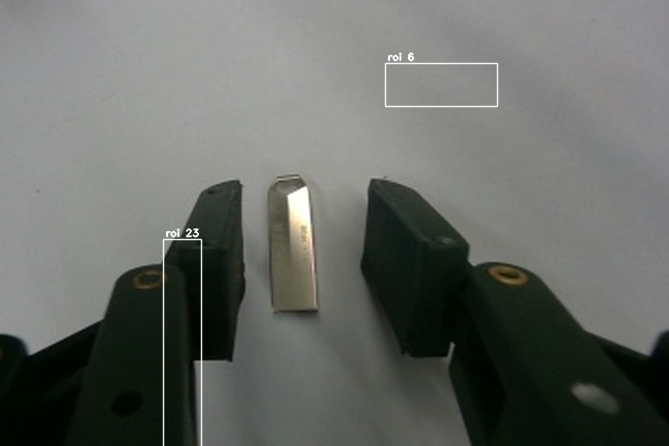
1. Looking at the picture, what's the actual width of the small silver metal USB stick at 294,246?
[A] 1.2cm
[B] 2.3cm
A
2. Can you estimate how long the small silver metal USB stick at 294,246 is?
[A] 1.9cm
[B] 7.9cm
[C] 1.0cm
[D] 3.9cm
D
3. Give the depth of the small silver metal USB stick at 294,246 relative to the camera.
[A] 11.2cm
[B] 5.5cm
A
